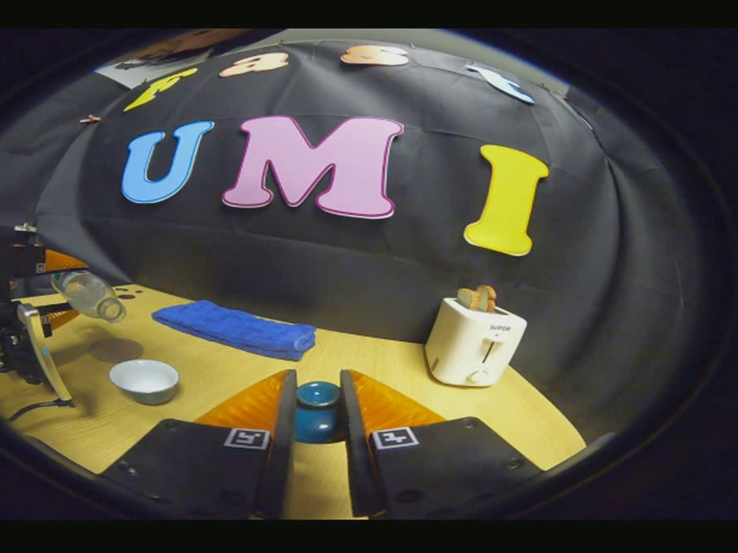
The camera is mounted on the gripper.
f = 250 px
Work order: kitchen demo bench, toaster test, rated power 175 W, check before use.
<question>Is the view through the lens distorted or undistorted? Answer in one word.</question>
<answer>Distorted</answer>
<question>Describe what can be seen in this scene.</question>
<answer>A gripper with orange and black fingers is positioned around a small teal container on a light wood table. Also on the table are a white bowl, a folded blue cloth and a white toaster with bread in it, while another gripper on the left holds a clear bottle. Behind them, a black cloth backdrop carries large colourful letters.</answer>
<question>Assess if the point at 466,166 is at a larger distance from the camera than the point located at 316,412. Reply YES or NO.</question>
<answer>YES</answer>
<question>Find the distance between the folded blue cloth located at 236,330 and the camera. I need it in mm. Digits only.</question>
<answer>407</answer>
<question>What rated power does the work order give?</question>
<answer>175 W</answer>
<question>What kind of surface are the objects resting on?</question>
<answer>A light wood tabletop</answer>
